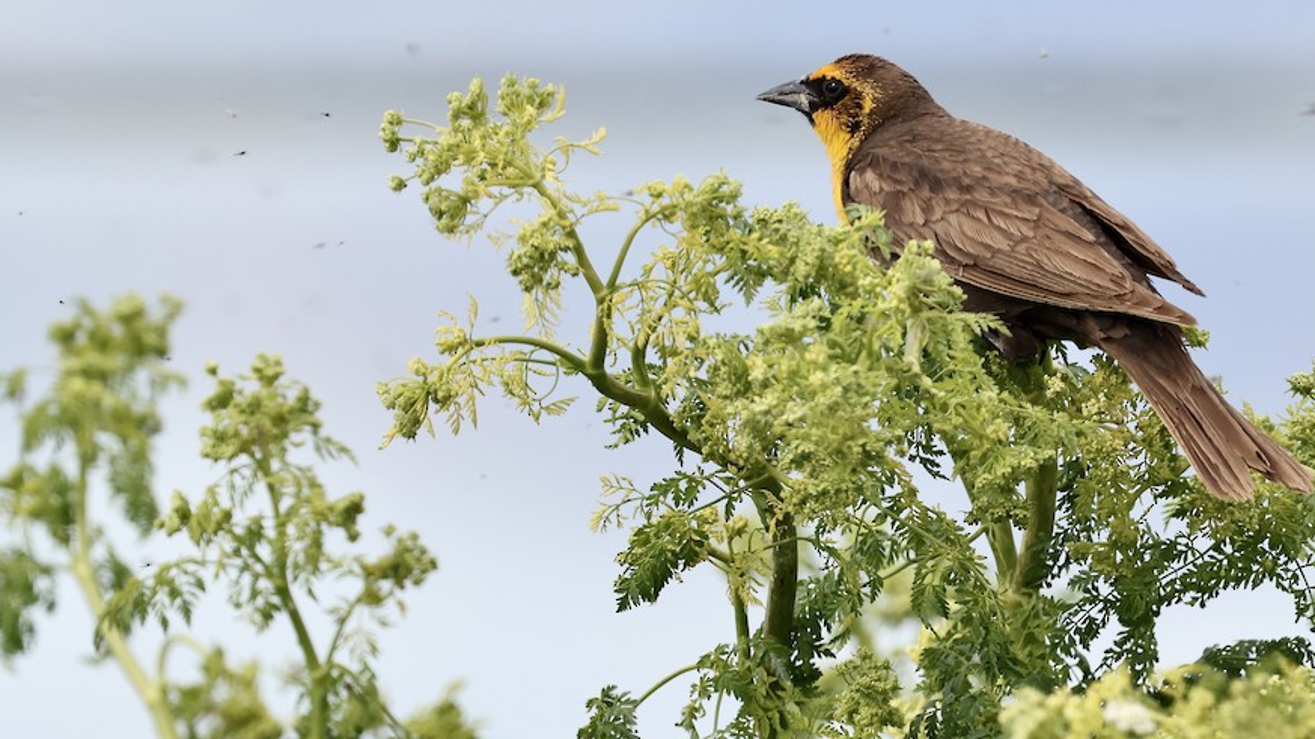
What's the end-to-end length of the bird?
~228 mm
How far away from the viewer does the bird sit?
~1068 mm
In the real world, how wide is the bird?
~57 mm
